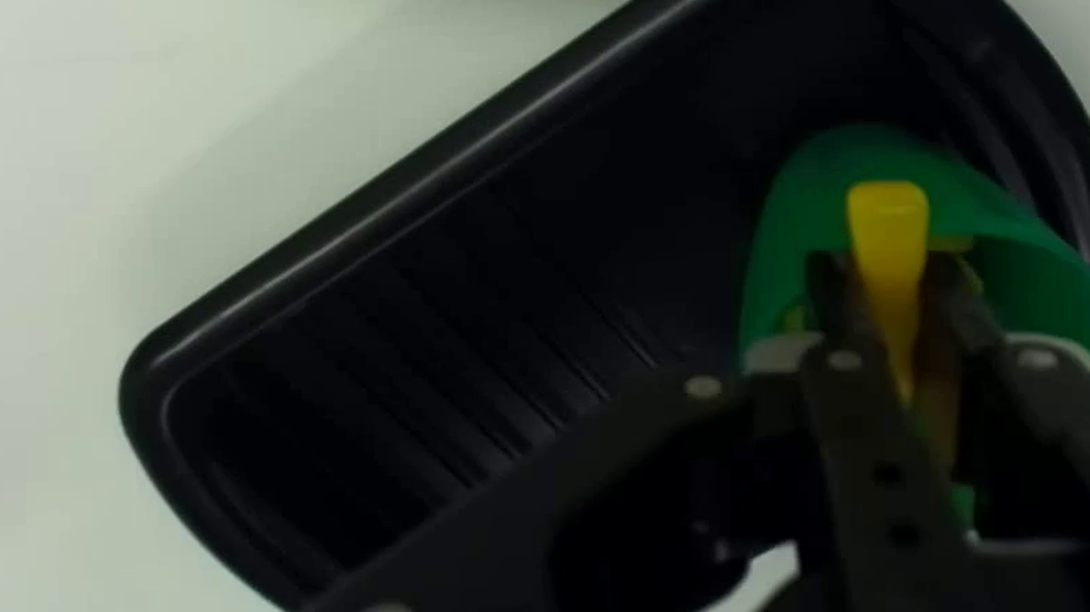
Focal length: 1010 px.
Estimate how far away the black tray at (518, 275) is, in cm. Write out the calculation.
Physical size ~ 24.6 cm
Edge pixels: (124, 419), (1053, 63)
Apparent size = sqrt((1053 - 124)**2 + (419 - 63)**2) = 995 px
Distance from the camera = focal length * physical size / apparent size = 1010 * 24.6 / 995 = 25.0 cm
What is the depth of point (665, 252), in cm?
27.1
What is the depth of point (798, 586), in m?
0.093
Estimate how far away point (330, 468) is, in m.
0.295
